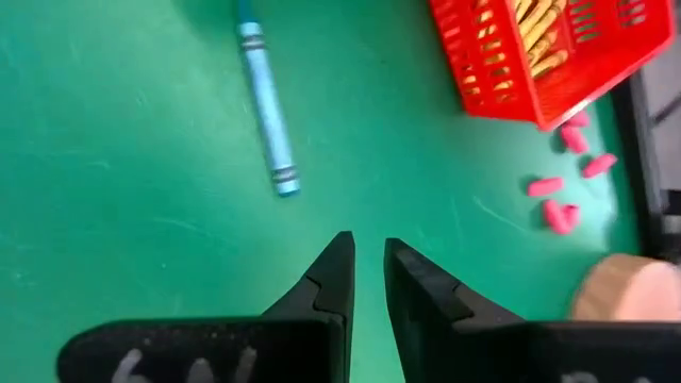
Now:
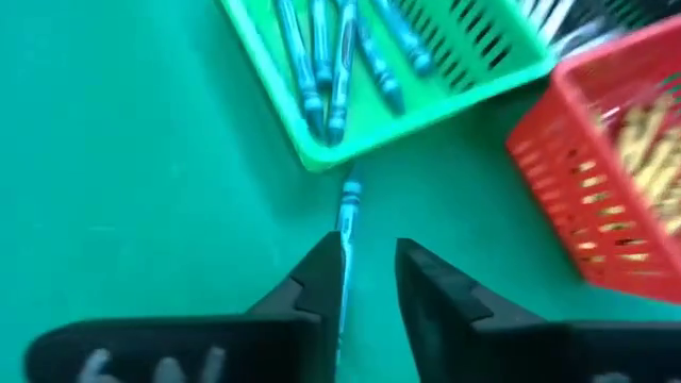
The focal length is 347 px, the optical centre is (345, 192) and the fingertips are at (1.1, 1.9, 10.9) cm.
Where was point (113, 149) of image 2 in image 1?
out of view
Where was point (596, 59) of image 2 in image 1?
out of view
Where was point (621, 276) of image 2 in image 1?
[493, 104]
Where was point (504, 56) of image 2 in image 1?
out of view
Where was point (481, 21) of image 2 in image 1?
out of view
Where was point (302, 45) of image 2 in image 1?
out of view
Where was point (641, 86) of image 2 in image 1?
out of view
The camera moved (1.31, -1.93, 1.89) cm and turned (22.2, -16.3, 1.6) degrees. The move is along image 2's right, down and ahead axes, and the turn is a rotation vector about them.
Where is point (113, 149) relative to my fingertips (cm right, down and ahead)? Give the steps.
Match in image 1: out of view, so can't triangulate
Depth by eye ≈ 16.2 cm
Right of the camera ≈ -11.0 cm
Down from the camera ≈ -2.1 cm
Offset = (right, down, depth) - fingertips = (-11.0, -2.1, 16.2) - (1.1, 1.9, 10.9) = (-12.1, -4.0, 5.3) cm
Would closing now pinch that exact spot? no
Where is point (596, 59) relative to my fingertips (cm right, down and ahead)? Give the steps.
Match in image 1: out of view, so can't triangulate
Depth by eye ≈ 14.5 cm
Right of the camera ≈ 10.7 cm
Down from the camera ≈ -5.7 cm
Offset = (right, down, depth) - fingertips = (10.7, -5.7, 14.5) - (1.1, 1.9, 10.9) = (9.6, -7.6, 3.6) cm
Would closing now pinch that exact spot? no
